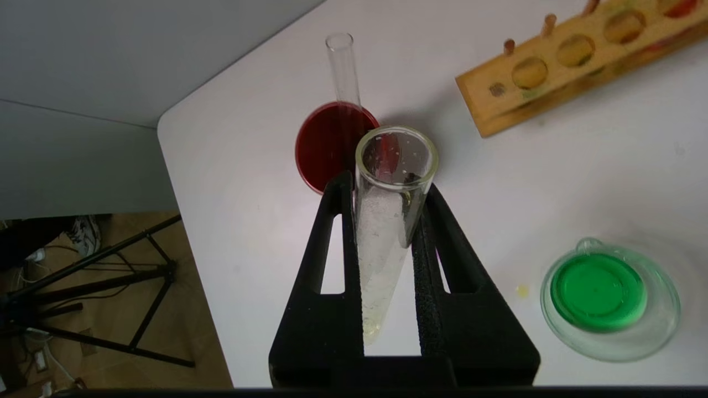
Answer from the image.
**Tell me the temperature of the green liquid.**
I can't tell how warm or cold the green liquid is from a photo.

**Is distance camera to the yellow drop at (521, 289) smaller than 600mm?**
yes

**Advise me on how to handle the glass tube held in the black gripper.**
Hold it gently but securely and keep it upright, since glass can crack and any contents could spill.

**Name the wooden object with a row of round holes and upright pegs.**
A test tube rack

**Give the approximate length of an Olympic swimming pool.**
50 metres

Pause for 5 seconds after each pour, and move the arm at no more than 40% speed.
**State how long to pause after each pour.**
You should pause for 5 seconds after each pour.

